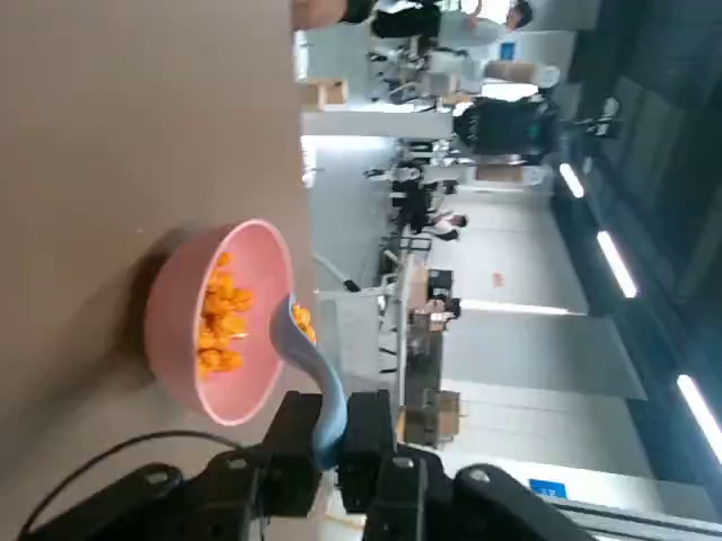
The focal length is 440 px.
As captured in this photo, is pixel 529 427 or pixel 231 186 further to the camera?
pixel 529 427

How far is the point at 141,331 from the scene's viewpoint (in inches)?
10.50

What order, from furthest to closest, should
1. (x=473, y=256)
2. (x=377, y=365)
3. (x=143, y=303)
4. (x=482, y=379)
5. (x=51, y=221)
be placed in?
(x=473, y=256), (x=482, y=379), (x=377, y=365), (x=143, y=303), (x=51, y=221)

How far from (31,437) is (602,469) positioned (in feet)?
18.313

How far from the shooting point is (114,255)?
0.787ft

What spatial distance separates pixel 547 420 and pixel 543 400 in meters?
0.303

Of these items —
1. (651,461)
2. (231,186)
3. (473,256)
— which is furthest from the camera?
(473,256)

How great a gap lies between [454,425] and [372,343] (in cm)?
94.7

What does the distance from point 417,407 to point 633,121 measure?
18.439 ft

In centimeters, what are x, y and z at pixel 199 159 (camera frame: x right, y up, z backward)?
(-11.9, 8.4, -31.4)

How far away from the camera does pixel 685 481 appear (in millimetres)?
4250

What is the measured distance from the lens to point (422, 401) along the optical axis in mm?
2773

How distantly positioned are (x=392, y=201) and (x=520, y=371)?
3362mm

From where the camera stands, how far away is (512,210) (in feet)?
26.550

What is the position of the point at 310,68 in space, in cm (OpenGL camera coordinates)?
(-37.0, 142.9, -299.3)

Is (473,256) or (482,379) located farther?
(473,256)

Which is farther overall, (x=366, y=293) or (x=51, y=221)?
(x=366, y=293)

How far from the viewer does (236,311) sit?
1.098ft

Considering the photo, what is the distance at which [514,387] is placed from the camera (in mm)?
5681

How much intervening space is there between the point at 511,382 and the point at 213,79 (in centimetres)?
600.2

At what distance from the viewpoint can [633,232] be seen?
574.2cm

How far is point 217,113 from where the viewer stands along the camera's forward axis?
13.13 inches

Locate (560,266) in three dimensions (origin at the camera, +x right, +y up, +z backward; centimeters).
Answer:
(327.9, 14.6, -729.2)
